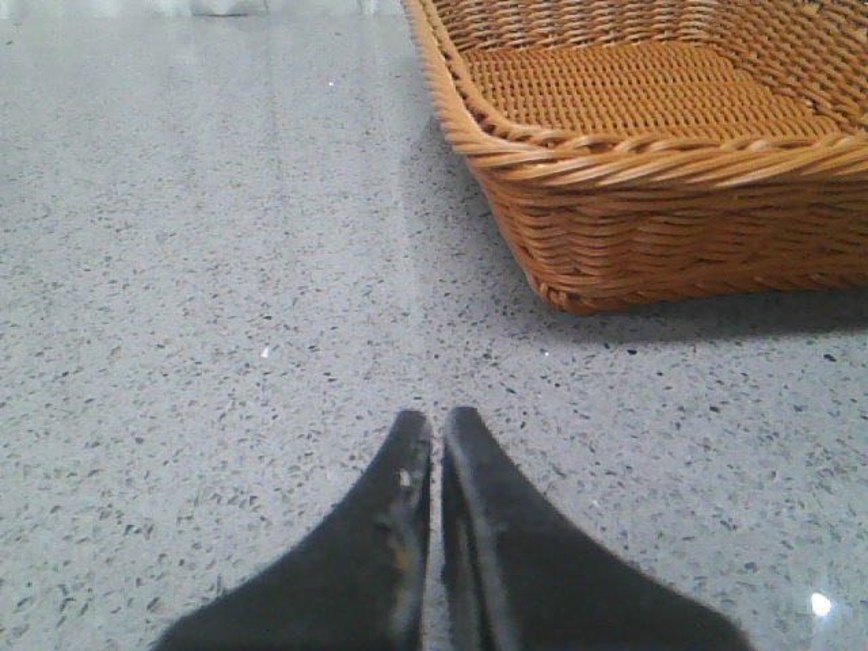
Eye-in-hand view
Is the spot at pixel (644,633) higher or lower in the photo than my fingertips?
Lower.

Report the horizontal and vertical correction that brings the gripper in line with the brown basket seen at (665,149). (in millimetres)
right by 59 / up by 47

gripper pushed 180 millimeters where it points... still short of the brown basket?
Nope.

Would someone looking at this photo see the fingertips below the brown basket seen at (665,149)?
Yep.

